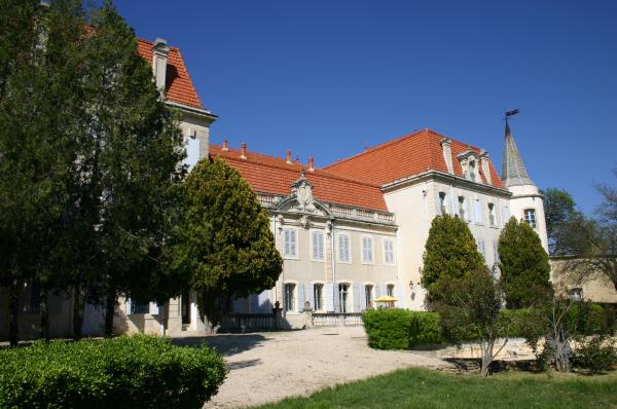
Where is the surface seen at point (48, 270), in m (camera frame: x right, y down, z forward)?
(-5.52, 1.41, 11.57)

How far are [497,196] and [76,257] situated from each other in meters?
31.0

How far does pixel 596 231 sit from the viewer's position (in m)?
35.1

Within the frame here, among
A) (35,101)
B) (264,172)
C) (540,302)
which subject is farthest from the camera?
(264,172)

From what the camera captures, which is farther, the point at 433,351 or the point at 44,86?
the point at 433,351

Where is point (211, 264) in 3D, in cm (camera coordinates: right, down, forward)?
(-347, 215, 1942)

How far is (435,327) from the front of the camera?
63.0 feet

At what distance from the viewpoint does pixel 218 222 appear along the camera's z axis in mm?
19719

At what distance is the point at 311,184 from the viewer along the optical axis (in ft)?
93.7

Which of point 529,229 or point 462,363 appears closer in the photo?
point 462,363

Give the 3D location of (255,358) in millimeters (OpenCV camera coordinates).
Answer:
(-1386, 4023, 14242)

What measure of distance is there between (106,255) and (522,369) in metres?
11.3

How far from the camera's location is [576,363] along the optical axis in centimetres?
1480

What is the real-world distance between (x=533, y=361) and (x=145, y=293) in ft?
35.9

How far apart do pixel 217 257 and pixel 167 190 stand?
20.8 ft

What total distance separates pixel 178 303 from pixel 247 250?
3616 mm

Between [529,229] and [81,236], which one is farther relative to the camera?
[529,229]

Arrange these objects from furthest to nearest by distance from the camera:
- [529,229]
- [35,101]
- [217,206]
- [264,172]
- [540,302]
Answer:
1. [529,229]
2. [264,172]
3. [217,206]
4. [540,302]
5. [35,101]

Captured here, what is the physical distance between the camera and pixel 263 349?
15727mm

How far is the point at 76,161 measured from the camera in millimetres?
12883

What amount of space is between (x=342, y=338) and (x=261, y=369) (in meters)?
7.47

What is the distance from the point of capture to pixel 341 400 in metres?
9.41

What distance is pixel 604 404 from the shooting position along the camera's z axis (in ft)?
30.9
